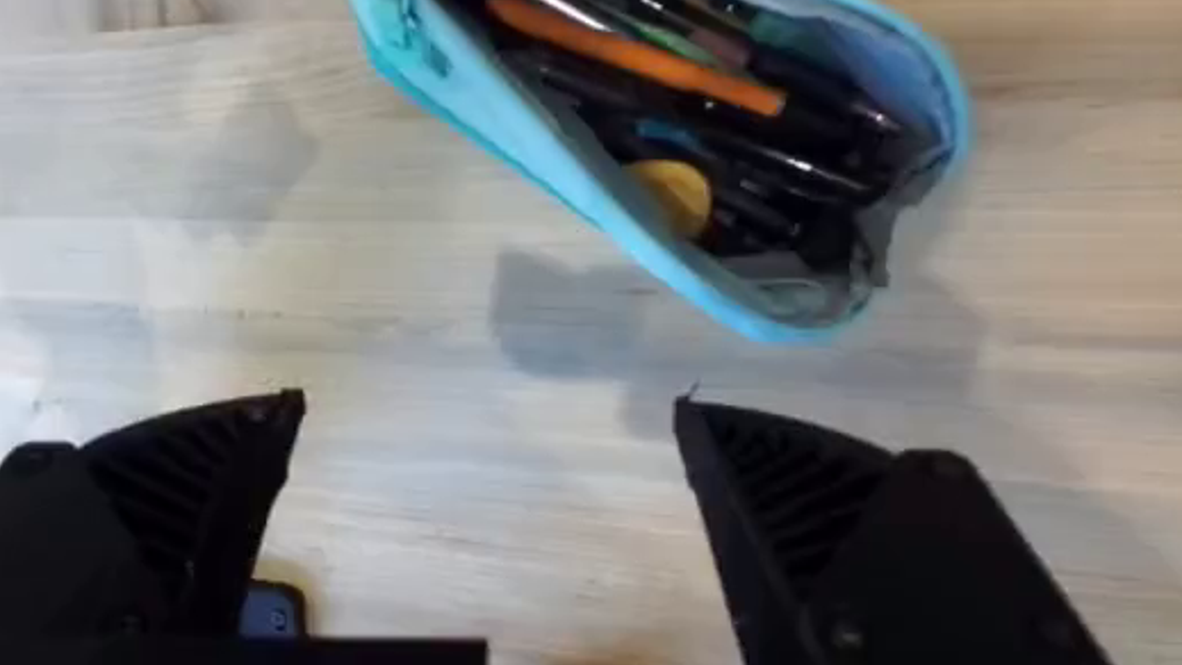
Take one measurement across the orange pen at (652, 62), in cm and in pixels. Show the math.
Real span: about 11.0 cm
Edges: (488, 4), (780, 108)
Span in pixels = sqrt((780 - 488)^2 + (108 - 4)^2) = 310 px
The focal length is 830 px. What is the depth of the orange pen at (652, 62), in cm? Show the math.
Depth = focal length * real span / span in pixels = 830 * 11.0 / 310 = 29.5 cm
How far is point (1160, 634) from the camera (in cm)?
32.7
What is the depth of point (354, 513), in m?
0.428
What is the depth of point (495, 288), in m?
0.376
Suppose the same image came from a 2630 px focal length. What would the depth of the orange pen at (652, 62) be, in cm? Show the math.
Depth = focal length * real span / span in pixels = 2630 * 11.0 / 310 = 93.3 cm
